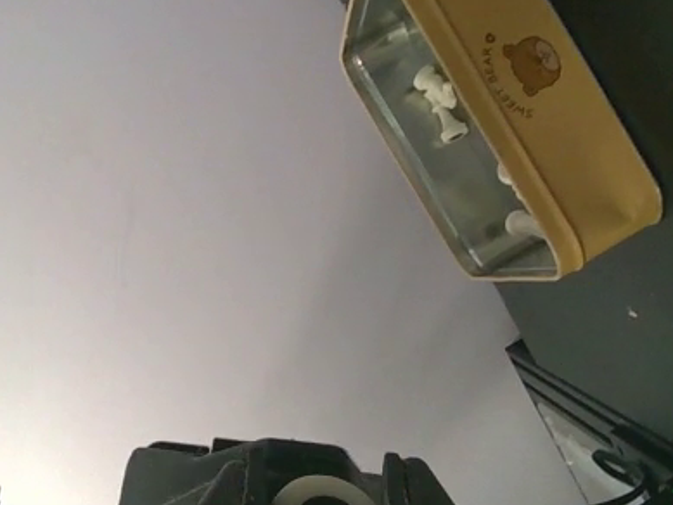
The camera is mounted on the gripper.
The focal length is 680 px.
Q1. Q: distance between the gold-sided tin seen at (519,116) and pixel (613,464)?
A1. I'd say 0.38 m.

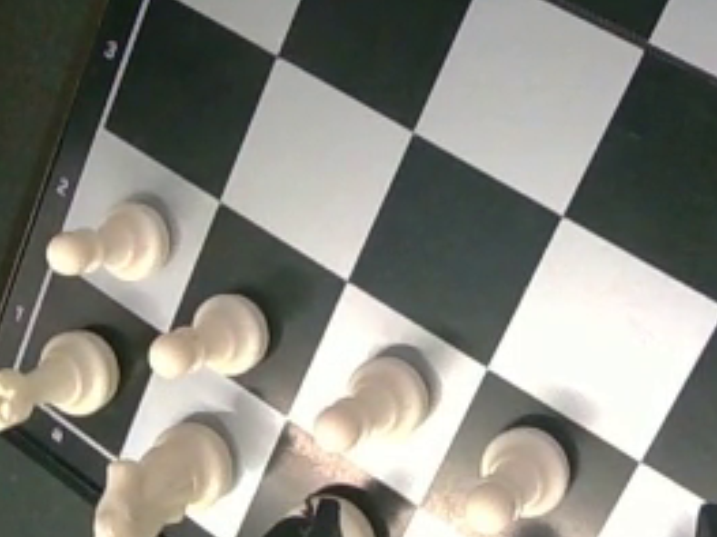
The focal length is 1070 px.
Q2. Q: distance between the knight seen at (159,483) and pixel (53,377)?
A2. I'd say 0.03 m.

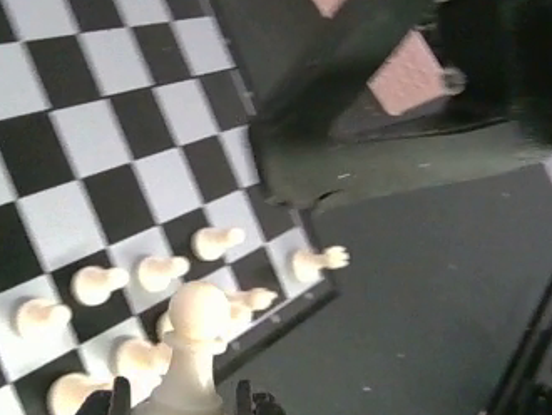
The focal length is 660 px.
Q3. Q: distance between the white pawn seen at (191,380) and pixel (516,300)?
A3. I'd say 0.55 m.

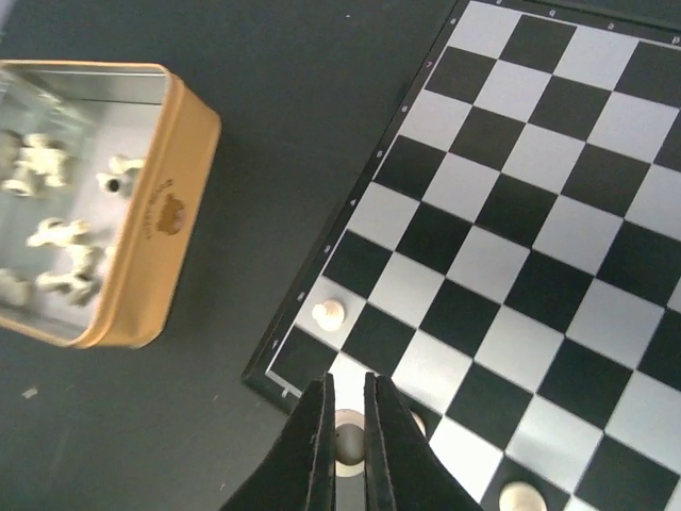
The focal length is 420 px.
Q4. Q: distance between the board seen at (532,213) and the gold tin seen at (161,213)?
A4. I'd say 0.22 m.

